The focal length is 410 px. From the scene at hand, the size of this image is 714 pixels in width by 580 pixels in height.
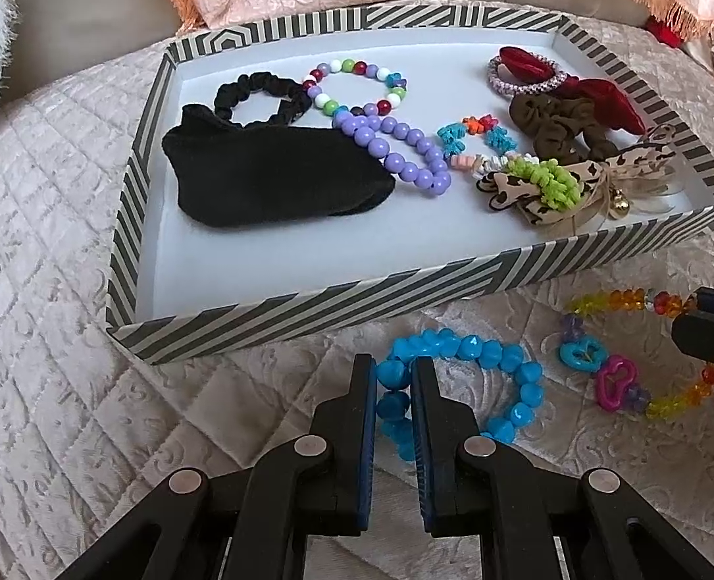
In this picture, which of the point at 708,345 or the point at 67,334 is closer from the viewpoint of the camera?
the point at 708,345

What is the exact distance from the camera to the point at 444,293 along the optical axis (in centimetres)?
15.6

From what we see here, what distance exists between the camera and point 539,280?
170 mm

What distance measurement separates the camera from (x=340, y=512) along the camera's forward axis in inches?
2.72

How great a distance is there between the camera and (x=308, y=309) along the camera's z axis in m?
0.139

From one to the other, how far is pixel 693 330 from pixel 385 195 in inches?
5.54

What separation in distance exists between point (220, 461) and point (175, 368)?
4.4cm

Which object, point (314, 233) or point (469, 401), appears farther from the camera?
point (314, 233)

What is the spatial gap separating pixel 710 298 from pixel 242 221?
0.651 ft

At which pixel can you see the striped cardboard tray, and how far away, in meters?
[330,314], 0.147 meters

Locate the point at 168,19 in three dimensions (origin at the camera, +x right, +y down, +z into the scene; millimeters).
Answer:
(-210, -285, 332)

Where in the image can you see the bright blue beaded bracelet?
(465, 390)

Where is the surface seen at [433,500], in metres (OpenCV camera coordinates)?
(0.014, 0.041, 0.070)

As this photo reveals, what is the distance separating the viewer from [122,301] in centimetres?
13.9

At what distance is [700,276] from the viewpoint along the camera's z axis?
6.72 inches

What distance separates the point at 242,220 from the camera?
17.6 centimetres

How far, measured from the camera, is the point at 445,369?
0.500 feet

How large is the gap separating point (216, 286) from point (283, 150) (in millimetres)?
65

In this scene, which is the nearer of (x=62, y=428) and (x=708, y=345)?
(x=708, y=345)
